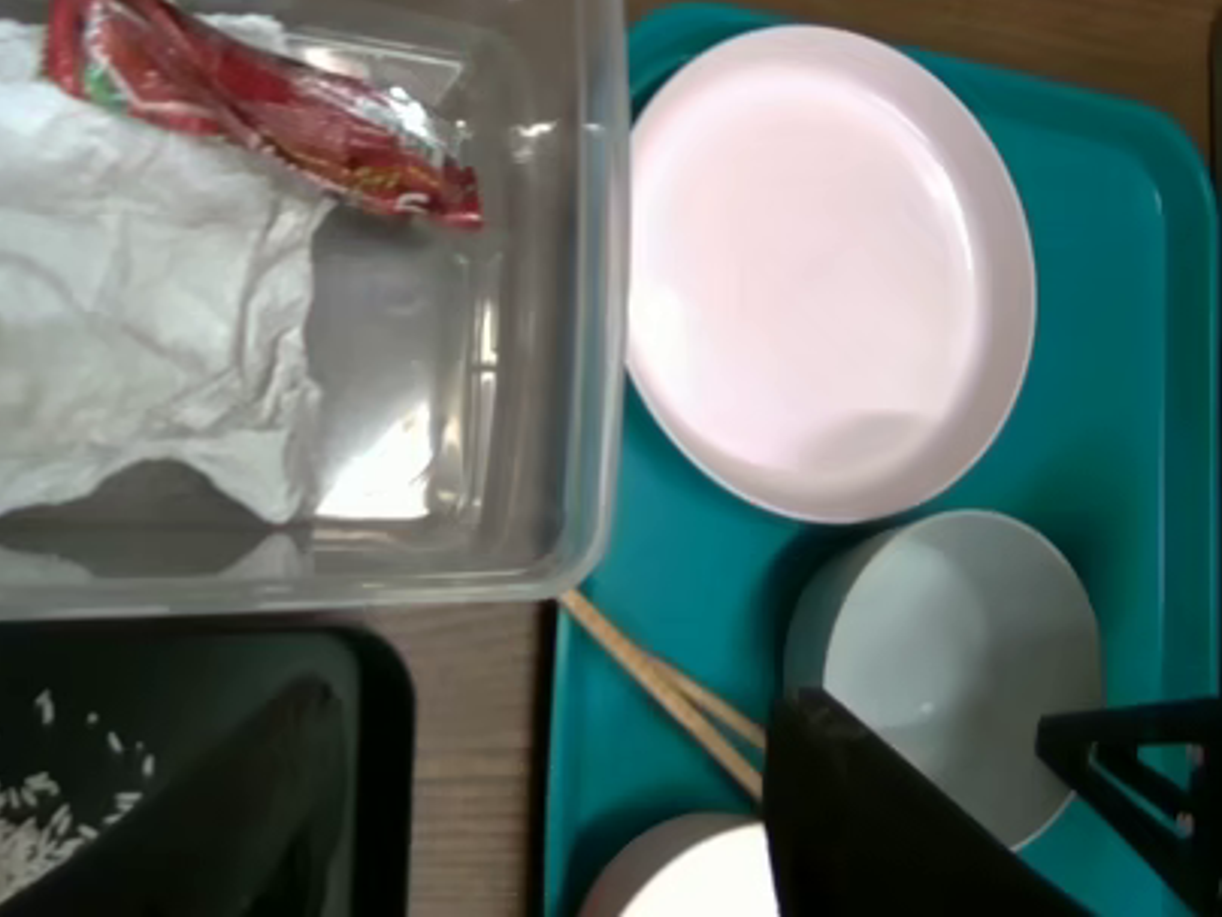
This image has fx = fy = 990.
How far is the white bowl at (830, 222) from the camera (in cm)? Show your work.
Real size ≈ 18.5 cm
Edge pixels: (825, 518), (838, 31)
Size in the image = √((838 - 825)² + (518 - 31)²) = 487 px
Depth = focal length · real size / size in the image = 990 · 18.5 / 487 = 37.6 cm
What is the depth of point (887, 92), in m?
0.387
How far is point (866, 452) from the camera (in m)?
0.381
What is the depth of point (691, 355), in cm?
36.1
